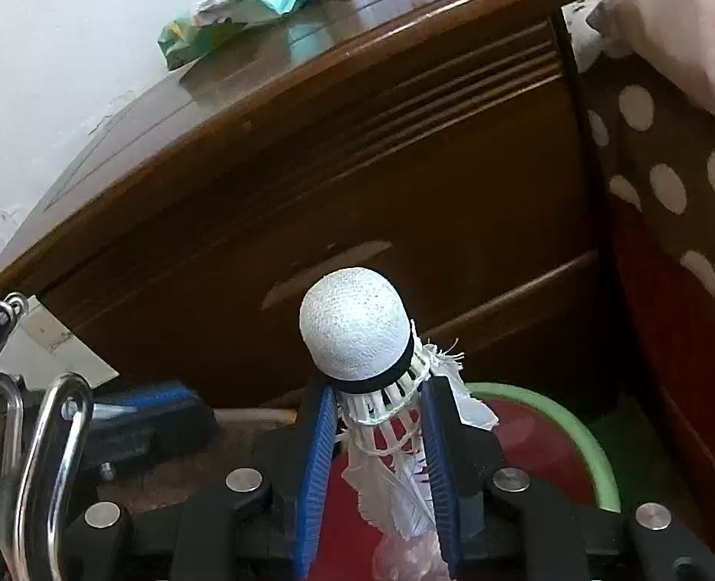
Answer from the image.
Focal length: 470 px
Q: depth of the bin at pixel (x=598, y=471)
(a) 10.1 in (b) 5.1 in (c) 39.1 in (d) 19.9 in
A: a
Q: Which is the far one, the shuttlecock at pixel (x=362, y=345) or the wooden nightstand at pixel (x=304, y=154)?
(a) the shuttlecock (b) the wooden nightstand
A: b
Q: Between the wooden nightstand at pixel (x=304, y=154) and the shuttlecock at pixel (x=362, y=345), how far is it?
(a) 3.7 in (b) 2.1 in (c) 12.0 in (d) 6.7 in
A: d
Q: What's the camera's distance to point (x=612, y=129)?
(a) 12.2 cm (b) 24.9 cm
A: b
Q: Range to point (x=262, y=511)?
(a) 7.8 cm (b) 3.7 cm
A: a
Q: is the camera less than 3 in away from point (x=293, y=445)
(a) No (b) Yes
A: a
